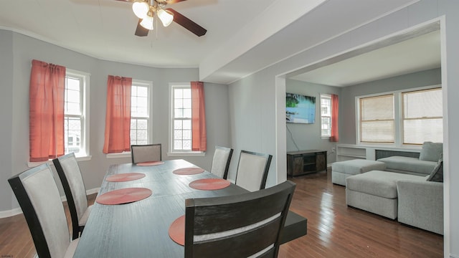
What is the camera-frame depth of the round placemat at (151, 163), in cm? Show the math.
Edge pixels: (136, 164), (163, 163)
Real size across the line of sight ≈ 37.5 cm
Size in the image = √((163 - 136)² + (164 - 163)²) = 27 px
Focal length ≈ 200 px
Depth = focal length × real size / size in the image = 200 × 37.5 / 27 = 277.8 cm
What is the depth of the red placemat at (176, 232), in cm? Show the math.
Edge pixels: (182, 215), (181, 245)
Real size across the line of sight ≈ 13.9 cm
Size in the image = √((182 - 181)² + (245 - 215)²) = 30 px
Depth = focal length × real size / size in the image = 200 × 13.9 / 30 = 92.7 cm
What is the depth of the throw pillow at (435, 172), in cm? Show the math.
Edge pixels: (442, 158), (441, 182)
Real size across the line of sight ≈ 27.6 cm
Size in the image = √((442 - 441)² + (182 - 158)²) = 24 px
Depth = focal length × real size / size in the image = 200 × 27.6 / 24 = 230.0 cm
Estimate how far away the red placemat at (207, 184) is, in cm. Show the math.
Edge pixels: (188, 184), (230, 184)
Real size across the line of sight ≈ 35.5 cm
Size in the image = 230 - 188 = 42 px
Depth = focal length × real size / size in the image = 200 × 35.5 / 42 = 169.0 cm
